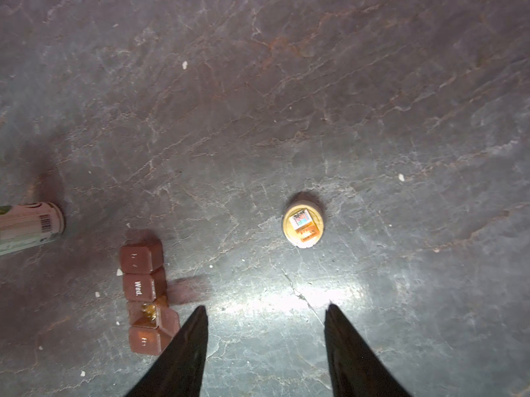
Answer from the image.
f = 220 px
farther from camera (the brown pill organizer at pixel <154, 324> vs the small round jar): brown pill organizer
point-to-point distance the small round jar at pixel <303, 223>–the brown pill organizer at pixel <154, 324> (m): 0.196
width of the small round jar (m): 0.037
